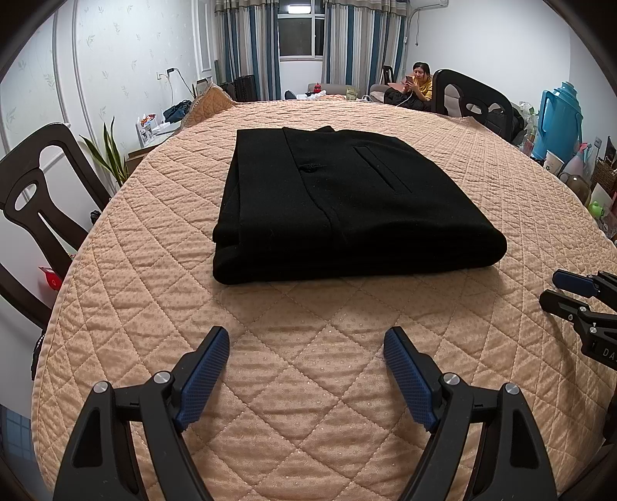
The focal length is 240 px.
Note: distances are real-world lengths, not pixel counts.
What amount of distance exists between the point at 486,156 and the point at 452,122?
10.10 inches

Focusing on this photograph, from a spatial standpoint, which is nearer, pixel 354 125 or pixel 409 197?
pixel 409 197

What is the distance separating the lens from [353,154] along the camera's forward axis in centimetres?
20.1

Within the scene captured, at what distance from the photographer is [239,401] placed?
0.320ft

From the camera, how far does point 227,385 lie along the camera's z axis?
0.102 meters

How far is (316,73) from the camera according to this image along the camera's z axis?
3.086m

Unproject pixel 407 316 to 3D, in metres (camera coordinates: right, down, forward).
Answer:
(0.060, 0.030, 0.127)

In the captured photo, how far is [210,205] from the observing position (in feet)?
0.651

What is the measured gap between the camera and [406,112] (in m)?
0.481

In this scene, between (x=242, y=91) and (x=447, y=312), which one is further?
(x=242, y=91)

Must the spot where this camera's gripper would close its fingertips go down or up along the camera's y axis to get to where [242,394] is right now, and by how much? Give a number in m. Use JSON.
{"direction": "down", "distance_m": 0.028}

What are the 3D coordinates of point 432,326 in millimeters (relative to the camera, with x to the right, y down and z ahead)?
(75, 36, 122)

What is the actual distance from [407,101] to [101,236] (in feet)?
8.352

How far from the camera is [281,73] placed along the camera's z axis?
3038mm

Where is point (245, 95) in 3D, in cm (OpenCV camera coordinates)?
(-94.3, -271.1, 301.5)

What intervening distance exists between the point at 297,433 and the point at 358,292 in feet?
0.282

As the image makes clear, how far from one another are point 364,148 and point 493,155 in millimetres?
397

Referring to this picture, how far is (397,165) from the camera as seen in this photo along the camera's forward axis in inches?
7.55

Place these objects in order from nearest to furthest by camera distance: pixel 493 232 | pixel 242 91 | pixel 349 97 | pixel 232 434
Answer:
1. pixel 232 434
2. pixel 493 232
3. pixel 349 97
4. pixel 242 91

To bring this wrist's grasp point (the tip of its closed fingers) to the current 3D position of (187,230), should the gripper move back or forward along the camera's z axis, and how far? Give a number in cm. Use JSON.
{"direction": "forward", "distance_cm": 4.5}

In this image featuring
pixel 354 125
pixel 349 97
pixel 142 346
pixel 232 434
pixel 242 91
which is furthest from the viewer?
pixel 242 91

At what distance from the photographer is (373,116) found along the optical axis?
0.413 meters

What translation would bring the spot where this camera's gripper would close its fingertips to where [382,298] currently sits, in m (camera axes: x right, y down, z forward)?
(0.047, -0.015, 0.005)

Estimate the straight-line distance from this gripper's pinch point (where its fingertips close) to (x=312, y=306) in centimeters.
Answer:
1.2

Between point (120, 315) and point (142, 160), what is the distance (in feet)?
0.881

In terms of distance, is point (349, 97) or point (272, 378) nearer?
point (272, 378)

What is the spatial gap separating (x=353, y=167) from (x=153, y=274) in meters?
0.178
